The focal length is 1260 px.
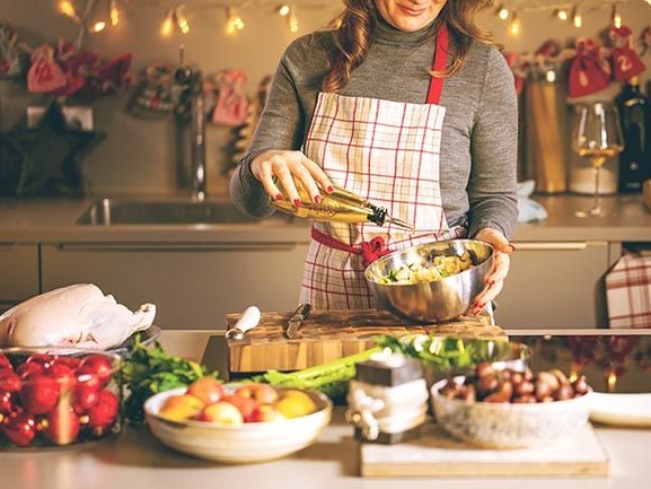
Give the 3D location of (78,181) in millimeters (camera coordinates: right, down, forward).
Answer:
(-751, -192, 3823)

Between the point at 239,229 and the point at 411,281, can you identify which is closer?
the point at 411,281

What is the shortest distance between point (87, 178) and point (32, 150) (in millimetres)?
193

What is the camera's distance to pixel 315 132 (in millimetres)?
2398

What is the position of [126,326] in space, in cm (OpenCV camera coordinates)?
(-31, 13, 194)

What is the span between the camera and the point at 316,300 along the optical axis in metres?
2.46

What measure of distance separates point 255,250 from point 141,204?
0.60 metres

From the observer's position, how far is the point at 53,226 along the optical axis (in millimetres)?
3265

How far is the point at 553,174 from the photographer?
3.85 m

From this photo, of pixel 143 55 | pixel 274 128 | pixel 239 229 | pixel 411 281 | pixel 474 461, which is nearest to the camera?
pixel 474 461

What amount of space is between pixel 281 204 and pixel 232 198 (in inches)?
13.2

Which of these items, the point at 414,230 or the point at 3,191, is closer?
the point at 414,230

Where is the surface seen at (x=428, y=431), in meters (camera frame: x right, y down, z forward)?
(0.13, 0.24, 1.63)

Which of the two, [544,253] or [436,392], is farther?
[544,253]

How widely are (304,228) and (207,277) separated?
11.3 inches

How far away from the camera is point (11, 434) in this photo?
161 centimetres

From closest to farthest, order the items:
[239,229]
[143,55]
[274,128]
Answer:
[274,128] < [239,229] < [143,55]

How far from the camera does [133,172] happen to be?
3.88 meters

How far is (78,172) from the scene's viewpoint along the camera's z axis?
150 inches

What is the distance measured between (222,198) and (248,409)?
2.27m

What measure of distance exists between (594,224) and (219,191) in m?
1.19

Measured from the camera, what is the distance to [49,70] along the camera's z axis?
376cm

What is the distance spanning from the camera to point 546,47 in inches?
151
